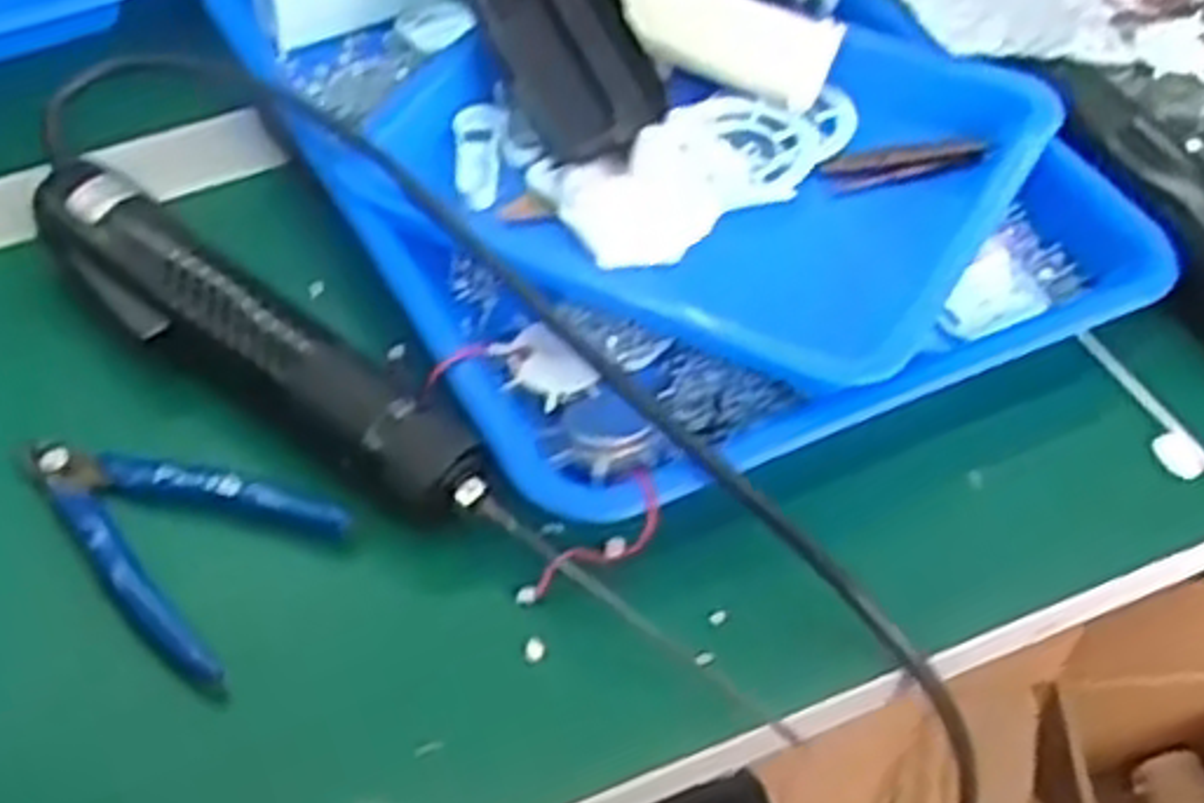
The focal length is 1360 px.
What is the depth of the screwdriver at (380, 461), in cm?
44.8
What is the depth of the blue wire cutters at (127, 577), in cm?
44.4
